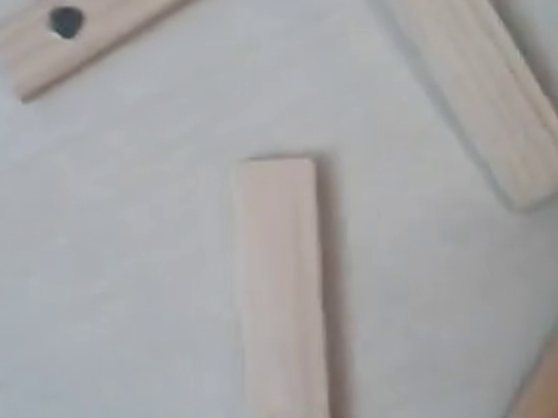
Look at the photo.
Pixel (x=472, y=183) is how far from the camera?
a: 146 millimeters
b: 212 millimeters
b: 212 millimeters
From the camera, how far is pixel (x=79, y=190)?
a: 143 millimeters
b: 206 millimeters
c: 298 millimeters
b: 206 millimeters
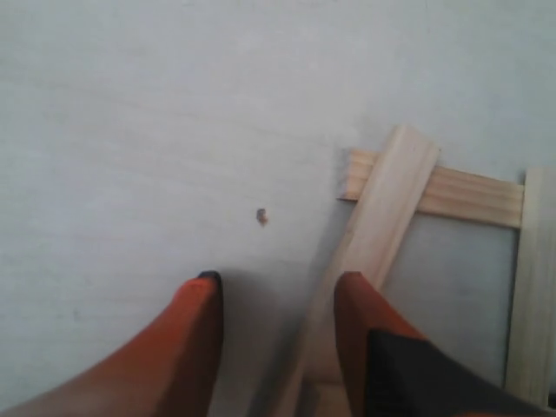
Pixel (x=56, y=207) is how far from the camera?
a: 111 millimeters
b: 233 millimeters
a: 111 millimeters
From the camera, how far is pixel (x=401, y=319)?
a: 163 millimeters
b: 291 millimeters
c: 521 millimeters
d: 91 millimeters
d: 91 millimeters
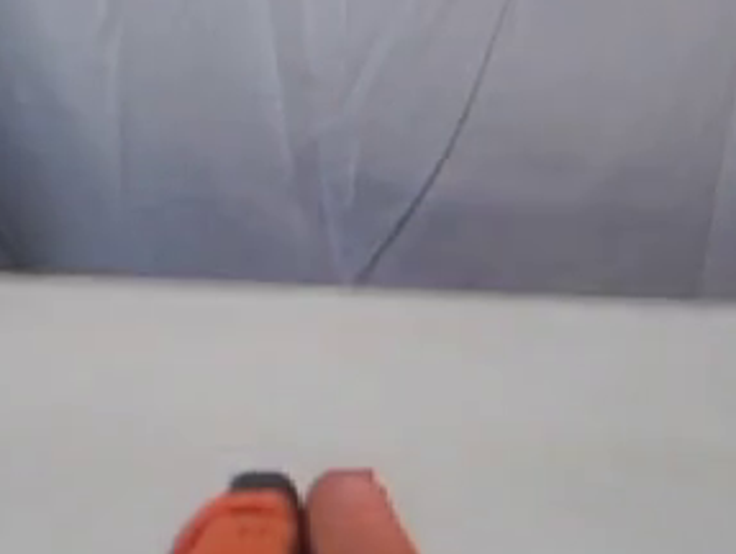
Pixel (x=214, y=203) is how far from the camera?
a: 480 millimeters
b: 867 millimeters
b: 867 millimeters
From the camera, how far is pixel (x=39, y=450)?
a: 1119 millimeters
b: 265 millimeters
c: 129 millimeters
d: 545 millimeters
d: 545 millimeters
